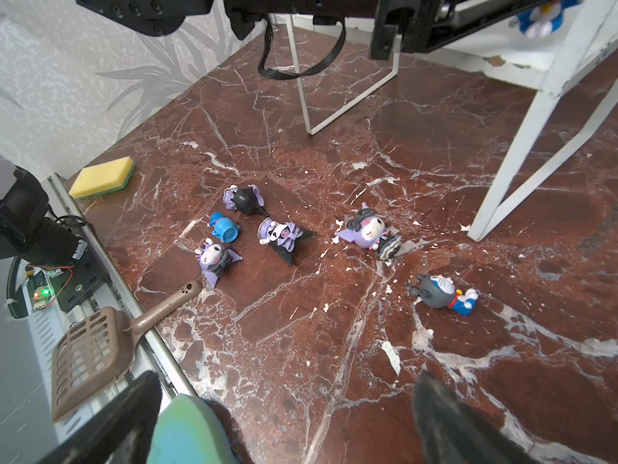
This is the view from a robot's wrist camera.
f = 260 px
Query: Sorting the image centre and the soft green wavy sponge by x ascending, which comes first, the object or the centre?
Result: The object.
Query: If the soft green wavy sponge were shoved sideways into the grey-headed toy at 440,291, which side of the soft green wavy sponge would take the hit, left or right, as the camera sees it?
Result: Right.
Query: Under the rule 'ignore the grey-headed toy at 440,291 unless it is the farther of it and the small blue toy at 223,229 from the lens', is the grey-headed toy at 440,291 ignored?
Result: Yes.
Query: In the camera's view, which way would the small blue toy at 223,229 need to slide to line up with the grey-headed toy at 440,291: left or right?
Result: Right.
